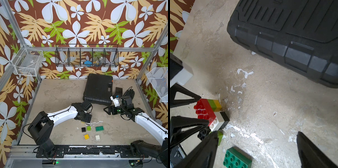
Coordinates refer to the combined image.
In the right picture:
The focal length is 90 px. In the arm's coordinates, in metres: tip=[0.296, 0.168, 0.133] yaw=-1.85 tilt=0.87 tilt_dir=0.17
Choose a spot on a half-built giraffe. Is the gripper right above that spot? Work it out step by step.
Half-built giraffe: pixel (211, 108)
Spot straight below the gripper: (282, 125)
Error right in the picture ~ -0.177 m
Error up in the picture ~ 0.033 m
Picture right, in the arm's axes = (cos(yaw), sin(yaw)) = (cos(-1.85), sin(-1.85)) = (-0.276, -0.961)
Picture up, in the arm's axes = (-sin(yaw), cos(yaw)) = (0.961, -0.276)
Move = error right * picture right + error up * picture up = -0.177 * (-0.276, -0.961) + 0.033 * (0.961, -0.276) = (0.081, 0.161) m
Goal = tip + move = (0.296, 0.168) + (0.081, 0.161) = (0.377, 0.329) m
Distance to move = sqrt(0.081**2 + 0.161**2) = 0.180 m
Lined up (within 0.02 m)? 0.180 >= 0.02, so no
